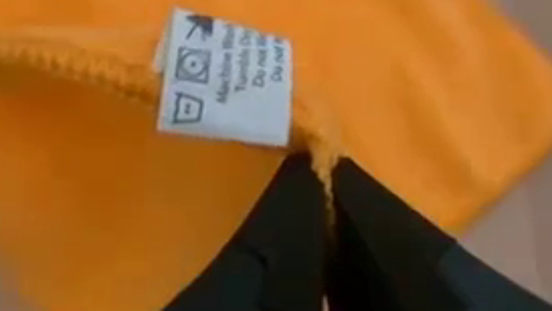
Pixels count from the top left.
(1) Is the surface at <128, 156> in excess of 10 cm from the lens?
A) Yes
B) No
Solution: A
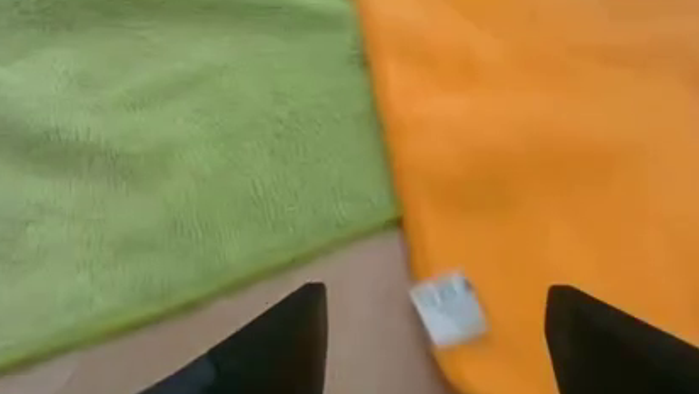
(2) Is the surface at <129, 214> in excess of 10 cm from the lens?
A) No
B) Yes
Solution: B
